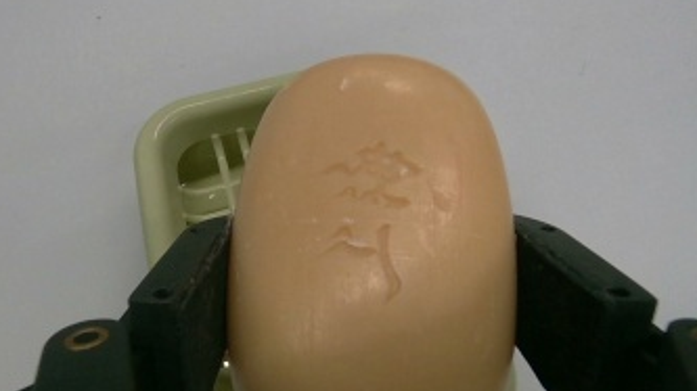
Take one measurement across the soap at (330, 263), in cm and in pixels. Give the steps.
True span ≈ 5.2 cm
Opposite edges: (231, 263), (513, 263)
Span in the image = 513 - 231 = 282 px
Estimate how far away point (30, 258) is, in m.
0.16
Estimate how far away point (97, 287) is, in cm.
15.4
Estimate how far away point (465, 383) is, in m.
0.07
